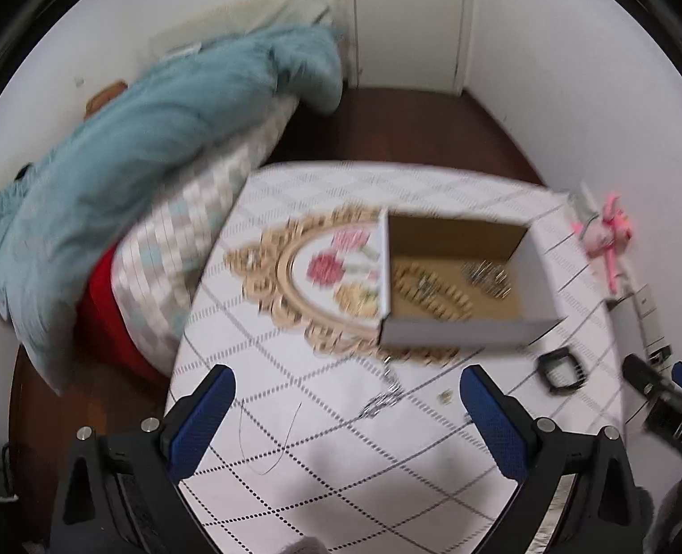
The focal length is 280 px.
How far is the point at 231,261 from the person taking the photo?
0.337 metres

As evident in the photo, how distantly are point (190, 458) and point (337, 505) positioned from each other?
196 mm

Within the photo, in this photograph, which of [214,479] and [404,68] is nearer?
[214,479]

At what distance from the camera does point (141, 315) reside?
0.964ft

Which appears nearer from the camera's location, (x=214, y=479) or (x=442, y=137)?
(x=214, y=479)

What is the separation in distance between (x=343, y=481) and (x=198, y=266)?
33.6 cm

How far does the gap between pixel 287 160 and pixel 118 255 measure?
3.579ft

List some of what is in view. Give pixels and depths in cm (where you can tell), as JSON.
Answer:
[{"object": "teal duvet", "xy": [134, 162], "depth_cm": 28.3}, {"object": "small stud", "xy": [443, 396], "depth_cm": 23.4}, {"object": "wooden bead bracelet", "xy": [432, 291]}, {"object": "black wristband", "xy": [561, 374], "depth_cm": 22.6}, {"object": "white cardboard box", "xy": [467, 332], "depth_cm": 22.2}, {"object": "silver chain", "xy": [488, 274]}]

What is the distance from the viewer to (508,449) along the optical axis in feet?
0.196

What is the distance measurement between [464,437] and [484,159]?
144.1 cm

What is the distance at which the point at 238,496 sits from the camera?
185mm

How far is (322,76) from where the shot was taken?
2.420 feet

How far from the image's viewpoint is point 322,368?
0.258 metres

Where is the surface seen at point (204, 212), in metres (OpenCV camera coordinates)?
(-0.214, -0.103, 0.385)

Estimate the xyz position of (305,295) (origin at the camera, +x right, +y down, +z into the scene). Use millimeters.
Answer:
(-39, 21, 304)

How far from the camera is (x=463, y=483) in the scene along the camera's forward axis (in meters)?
0.182

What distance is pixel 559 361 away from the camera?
234 mm

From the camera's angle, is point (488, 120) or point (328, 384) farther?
point (488, 120)
